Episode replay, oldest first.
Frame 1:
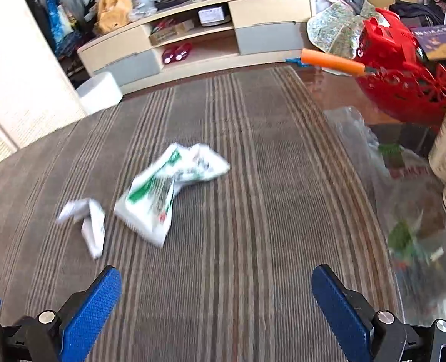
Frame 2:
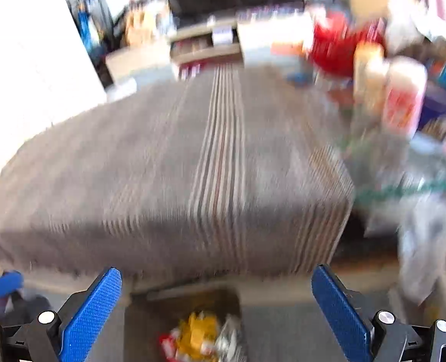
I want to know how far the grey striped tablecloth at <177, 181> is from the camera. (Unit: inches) 11.5 inches
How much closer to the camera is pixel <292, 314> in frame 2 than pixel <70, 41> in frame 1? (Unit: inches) 33.5 inches
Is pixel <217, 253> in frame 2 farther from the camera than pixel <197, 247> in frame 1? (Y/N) Y
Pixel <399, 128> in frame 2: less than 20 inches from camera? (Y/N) Y
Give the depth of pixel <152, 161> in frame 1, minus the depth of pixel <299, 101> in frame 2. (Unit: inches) -3.2 inches
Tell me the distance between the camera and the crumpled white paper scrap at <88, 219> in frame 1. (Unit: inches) 9.7 inches
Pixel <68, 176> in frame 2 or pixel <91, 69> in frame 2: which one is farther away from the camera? Pixel <91, 69> in frame 2
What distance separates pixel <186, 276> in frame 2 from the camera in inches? 13.7 inches
